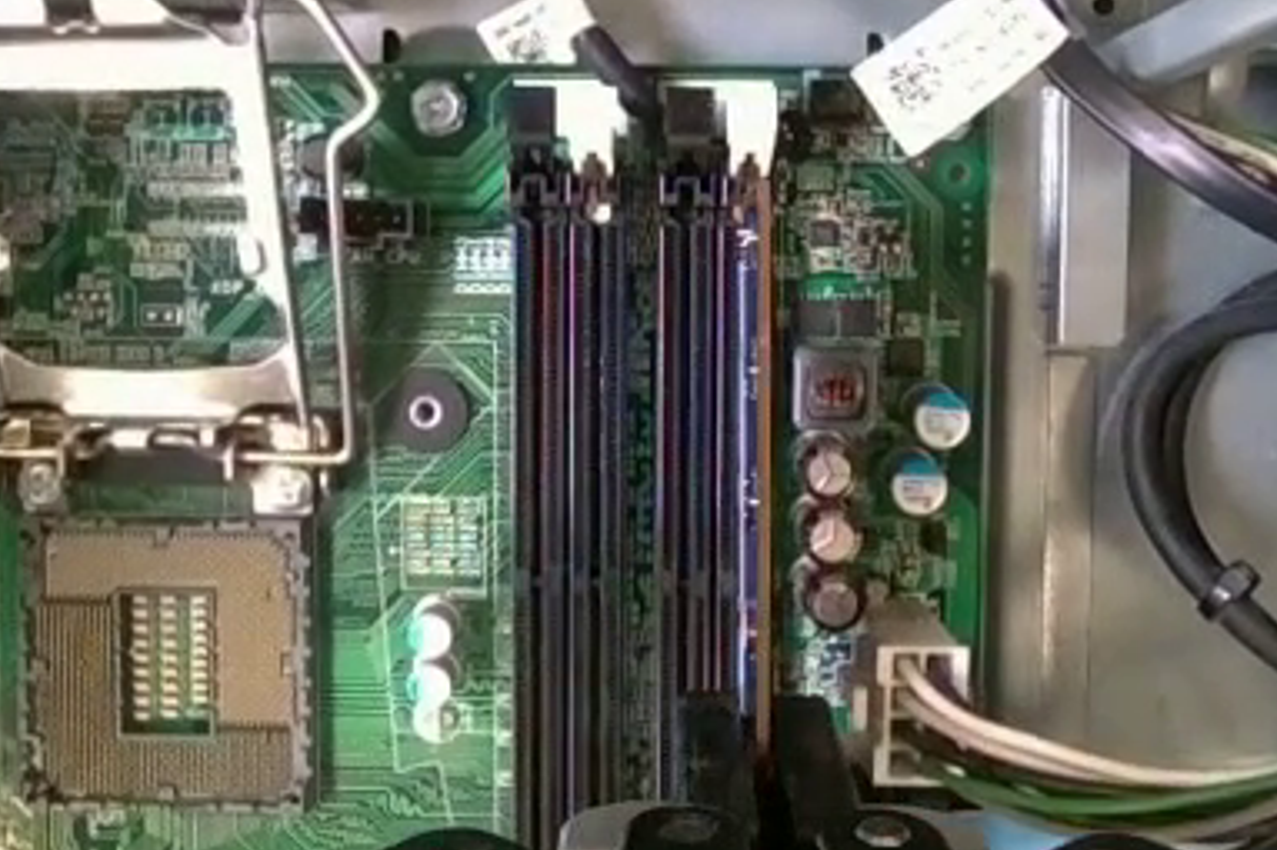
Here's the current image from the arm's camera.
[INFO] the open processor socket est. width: 4.0 cm.
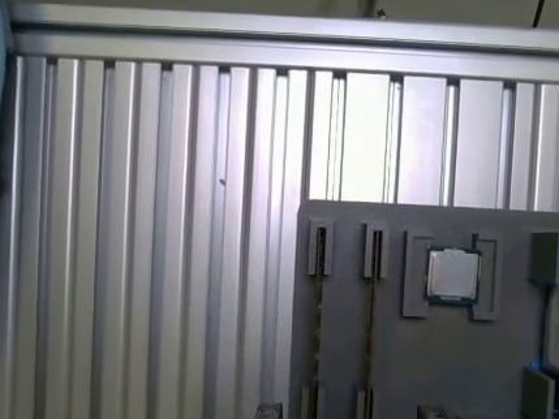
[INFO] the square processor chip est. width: 3.3 cm.
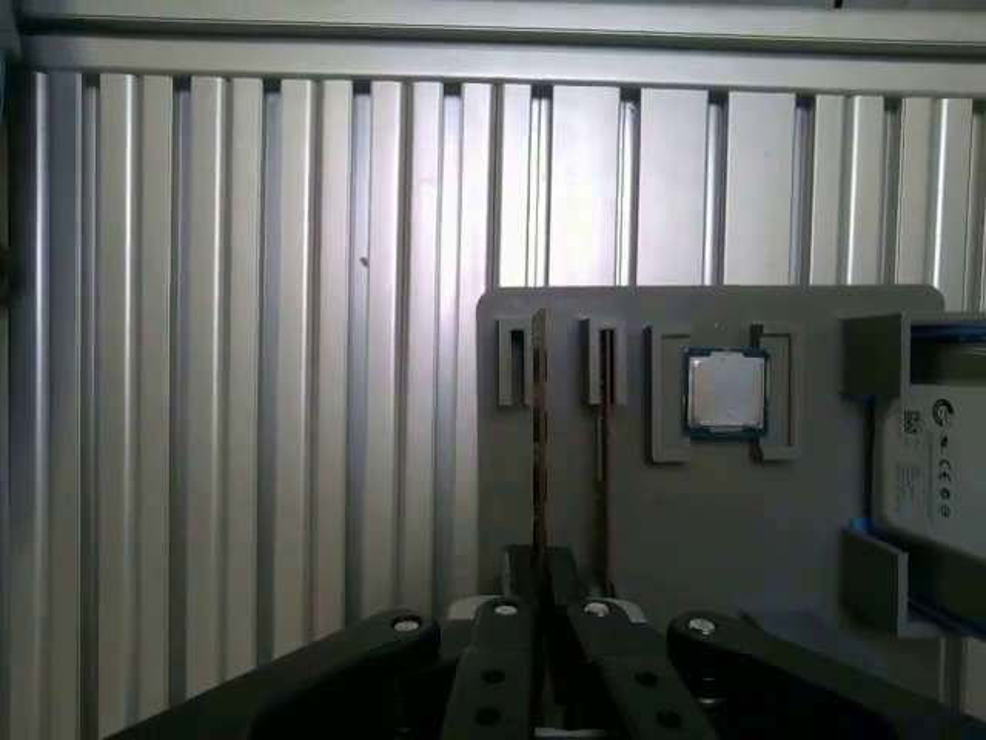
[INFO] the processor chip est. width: 3.5 cm.
